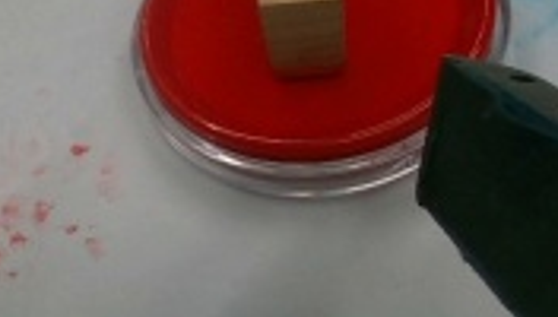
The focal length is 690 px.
1. How much distance separates the camera from the spot at pixel 299,210?
0.144 metres.
2. How far off is the spot at pixel 198,226 from whoever took this picture?
0.145 metres.
3. What's the distance between the spot at pixel 299,210 and the spot at pixel 198,226?
0.021 metres.
4. Is the spot at pixel 14,150 nearer the camera than the spot at pixel 347,264 is?
No.
